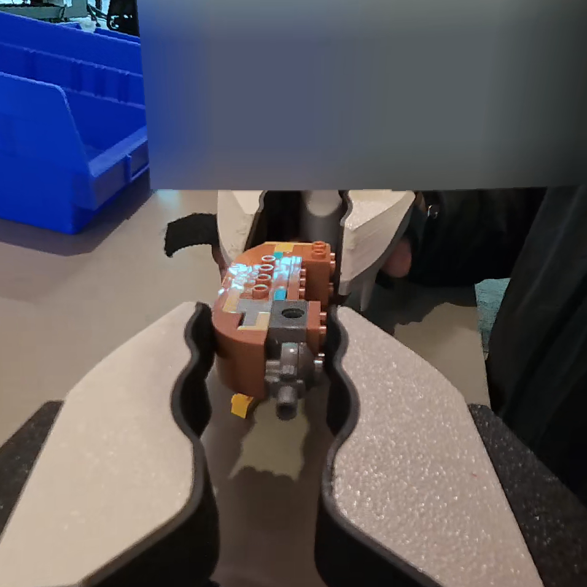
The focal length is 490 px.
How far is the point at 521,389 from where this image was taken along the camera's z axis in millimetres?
253

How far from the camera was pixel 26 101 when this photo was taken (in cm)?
31.0

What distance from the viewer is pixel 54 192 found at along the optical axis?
13.58 inches

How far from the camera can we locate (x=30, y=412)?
0.22 metres

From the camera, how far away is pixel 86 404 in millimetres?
87

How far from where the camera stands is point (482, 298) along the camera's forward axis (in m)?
0.43

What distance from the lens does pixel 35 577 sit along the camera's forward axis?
56mm

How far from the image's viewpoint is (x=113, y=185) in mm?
375
